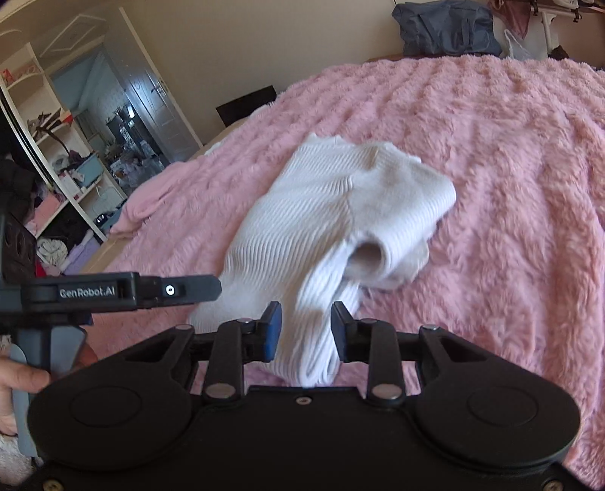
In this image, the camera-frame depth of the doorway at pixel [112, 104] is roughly 2889 mm.
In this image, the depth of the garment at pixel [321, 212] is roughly 249 mm.
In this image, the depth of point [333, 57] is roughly 1540 mm.
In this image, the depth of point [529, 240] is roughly 172 mm.
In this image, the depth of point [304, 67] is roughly 1689 mm.
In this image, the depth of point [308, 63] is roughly 1649 mm.
